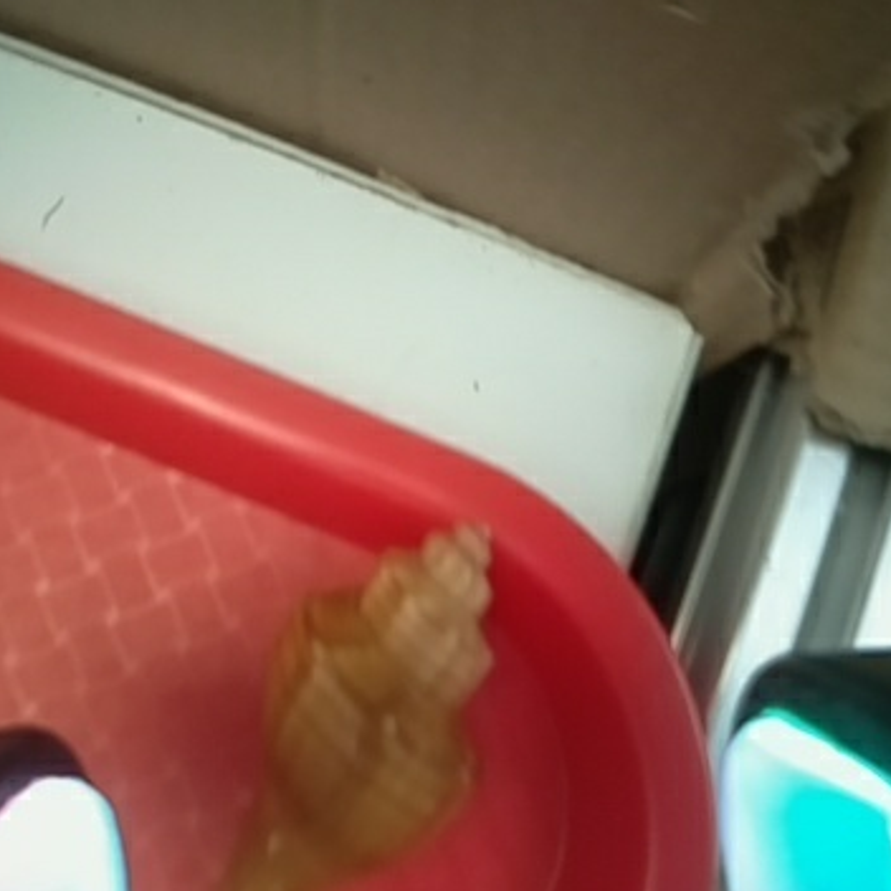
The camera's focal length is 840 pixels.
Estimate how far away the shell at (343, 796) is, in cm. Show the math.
True size ≈ 2.4 cm
Endpoints: (271, 775), (439, 825)
Apparent size = √((439 − 271)² + (825 − 775)²) = 175 px
Distance from the camera = focal length × true size ÷ apparent size = 840 × 2.4 ÷ 175 = 11.5 cm
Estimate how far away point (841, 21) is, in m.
0.084
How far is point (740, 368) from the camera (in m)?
0.150
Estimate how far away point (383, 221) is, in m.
0.143
